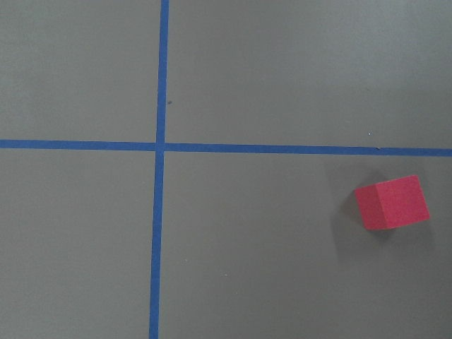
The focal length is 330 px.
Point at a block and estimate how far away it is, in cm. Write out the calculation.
Location: (391, 204)
Edges: (386, 181), (398, 227)
Apparent size = √((398 − 386)² + (227 − 181)²) = 48 px
Physical size ≈ 4.9 cm
Distance from the camera = focal length × physical size / apparent size = 330 × 4.9 / 48 = 33.7 cm
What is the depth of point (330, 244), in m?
0.387
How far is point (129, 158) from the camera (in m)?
0.385
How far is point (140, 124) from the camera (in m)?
0.391
